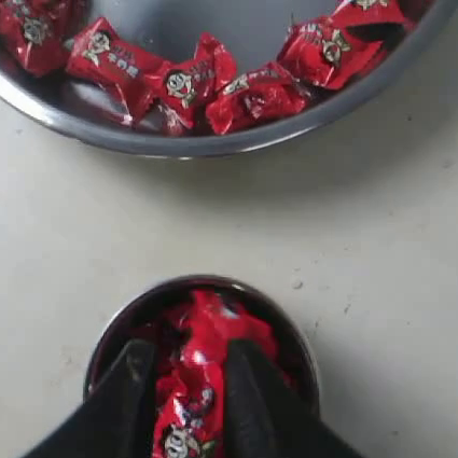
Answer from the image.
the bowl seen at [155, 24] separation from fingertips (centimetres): 18.1
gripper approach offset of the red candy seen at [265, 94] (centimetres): 12.1
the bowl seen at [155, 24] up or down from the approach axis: up
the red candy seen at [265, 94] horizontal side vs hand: right
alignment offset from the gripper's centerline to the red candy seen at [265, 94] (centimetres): right 3.0, up 5.0
